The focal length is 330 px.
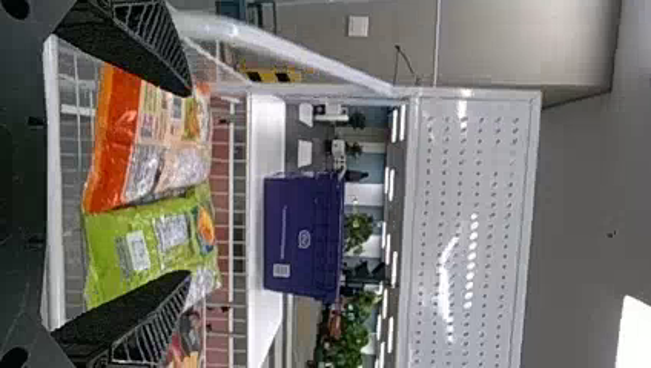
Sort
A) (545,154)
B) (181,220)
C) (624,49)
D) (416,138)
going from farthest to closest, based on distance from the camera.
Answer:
(545,154), (624,49), (416,138), (181,220)

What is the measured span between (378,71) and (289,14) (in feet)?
2.232

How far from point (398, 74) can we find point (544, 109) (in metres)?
1.393

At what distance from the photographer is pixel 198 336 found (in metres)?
0.479

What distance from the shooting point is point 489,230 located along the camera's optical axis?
513mm

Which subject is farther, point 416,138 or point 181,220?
point 416,138

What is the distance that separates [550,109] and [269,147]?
2309mm

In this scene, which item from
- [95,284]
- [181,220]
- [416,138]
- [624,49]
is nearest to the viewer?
[95,284]

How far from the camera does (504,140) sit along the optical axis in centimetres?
49.3

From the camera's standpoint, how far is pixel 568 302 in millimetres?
2220

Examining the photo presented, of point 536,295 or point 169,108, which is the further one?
point 536,295

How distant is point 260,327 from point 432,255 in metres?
1.117

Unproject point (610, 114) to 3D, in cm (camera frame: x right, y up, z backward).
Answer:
(169.5, 40.8, -195.9)

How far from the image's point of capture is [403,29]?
6.756ft

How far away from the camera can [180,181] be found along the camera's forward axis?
1.328 ft

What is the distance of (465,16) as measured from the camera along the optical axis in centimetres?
199.0

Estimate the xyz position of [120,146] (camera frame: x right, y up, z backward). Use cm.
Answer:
(-19.1, 3.4, -30.7)

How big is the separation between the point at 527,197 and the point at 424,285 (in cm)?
20.7

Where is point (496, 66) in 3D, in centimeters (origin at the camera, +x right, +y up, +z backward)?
(103.9, 70.6, -200.5)

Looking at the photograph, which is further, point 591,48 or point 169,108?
point 591,48

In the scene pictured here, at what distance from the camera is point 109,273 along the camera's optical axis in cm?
31.7

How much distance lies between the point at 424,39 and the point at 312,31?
705 mm

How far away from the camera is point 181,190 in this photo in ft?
1.476
